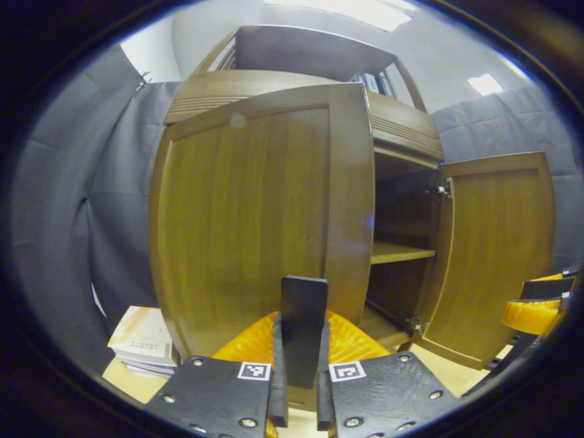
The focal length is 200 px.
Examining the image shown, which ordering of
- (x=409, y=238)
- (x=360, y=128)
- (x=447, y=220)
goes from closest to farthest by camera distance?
(x=360, y=128), (x=447, y=220), (x=409, y=238)

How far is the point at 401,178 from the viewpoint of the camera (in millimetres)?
521

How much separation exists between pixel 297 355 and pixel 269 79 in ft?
1.453

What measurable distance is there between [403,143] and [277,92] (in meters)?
0.314

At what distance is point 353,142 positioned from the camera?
134 millimetres

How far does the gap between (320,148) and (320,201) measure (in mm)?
48

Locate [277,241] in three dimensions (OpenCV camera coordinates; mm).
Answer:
(-12, 20, 149)

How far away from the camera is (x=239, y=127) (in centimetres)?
15.4

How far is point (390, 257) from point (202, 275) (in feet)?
1.119

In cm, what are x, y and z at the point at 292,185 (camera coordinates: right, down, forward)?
(0.0, -2.9, 14.6)

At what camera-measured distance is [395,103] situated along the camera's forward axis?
1.111 ft

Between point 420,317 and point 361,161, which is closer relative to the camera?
point 361,161

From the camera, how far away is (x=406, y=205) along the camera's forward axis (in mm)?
499

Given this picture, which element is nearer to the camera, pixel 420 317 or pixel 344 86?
pixel 344 86

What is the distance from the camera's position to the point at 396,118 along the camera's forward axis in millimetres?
334

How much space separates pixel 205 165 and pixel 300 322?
0.167 m

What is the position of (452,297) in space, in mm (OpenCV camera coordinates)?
(366, 205, 296)

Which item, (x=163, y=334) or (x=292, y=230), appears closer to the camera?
(x=292, y=230)

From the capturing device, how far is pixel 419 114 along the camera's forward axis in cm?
35.2

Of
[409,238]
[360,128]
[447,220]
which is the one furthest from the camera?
[409,238]

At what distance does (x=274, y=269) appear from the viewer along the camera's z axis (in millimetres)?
150

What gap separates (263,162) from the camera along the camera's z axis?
15.0 cm

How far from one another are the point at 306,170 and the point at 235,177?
0.196ft
